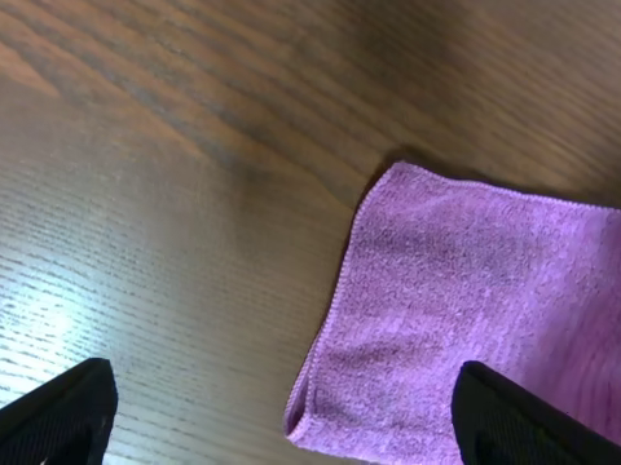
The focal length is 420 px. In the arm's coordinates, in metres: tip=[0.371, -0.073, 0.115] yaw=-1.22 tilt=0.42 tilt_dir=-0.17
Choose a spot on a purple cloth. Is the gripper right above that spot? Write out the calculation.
Purple cloth: at (531, 284)
Where the gripper would land: (224, 276)
Offset right in the image ≈ 0.180 m
Offset up in the image ≈ -0.008 m
Image right, in the arm's axes = (cos(yaw), sin(yaw)) = (cos(-1.22), sin(-1.22)) = (0.344, -0.939)
Image up, in the arm's axes = (-sin(yaw), cos(yaw)) = (0.939, 0.344)
Move = offset right × image right + offset up × image up = 0.180 × (0.344, -0.939) + (-0.008) × (0.939, 0.344) = (0.054, -0.172) m
Target = tip + move = (0.371, -0.073) + (0.054, -0.172) = (0.425, -0.245) m
Length of the move = √(0.054² + (-0.172)²) = 0.180 m
Lined up (within 0.02 m)? 0.180 ≥ 0.02, so no
